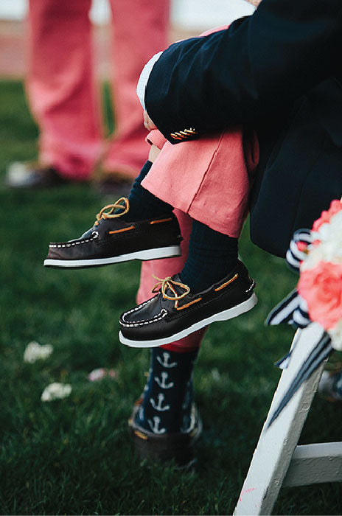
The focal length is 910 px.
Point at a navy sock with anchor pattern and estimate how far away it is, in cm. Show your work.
Position in the image: (168, 392)
Endpoints: (160, 433), (175, 352)
Span in pixels = √((175 - 160)² + (433 - 352)²) = 82 px
Physical span ≈ 13.0 cm
Distance from the camera = focal length · physical span / span in pixels = 910 · 13.0 / 82 = 144.3 cm
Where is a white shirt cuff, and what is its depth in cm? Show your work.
Position in the image: (145, 78)
Endpoints: (141, 104), (158, 51)
Span in pixels = √((158 - 141)² + (104 - 51)²) = 56 px
Physical span ≈ 7.3 cm
Distance from the camera = focal length · physical span / span in pixels = 910 · 7.3 / 56 = 118.6 cm
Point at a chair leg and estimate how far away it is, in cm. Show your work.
Position in the image: (281, 433)
Endpoints: (253, 514), (316, 325)
Span in pixels = √((316 - 253)² + (514 - 325)²) = 199 px
Physical span ≈ 25.2 cm
Distance from the camera = focal length · physical span / span in pixels = 910 · 25.2 / 199 = 115.2 cm
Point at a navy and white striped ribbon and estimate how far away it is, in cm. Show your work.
Position in the image: (293, 298)
Endpoints: (287, 323), (301, 229)
Span in pixels = √((301 - 287)² + (323 - 229)²) = 95 px
Physical span ≈ 10.9 cm
Distance from the camera = focal length · physical span / span in pixels = 910 · 10.9 / 95 = 104.4 cm
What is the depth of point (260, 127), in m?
1.171
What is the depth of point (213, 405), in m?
1.599
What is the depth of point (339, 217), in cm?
99.2
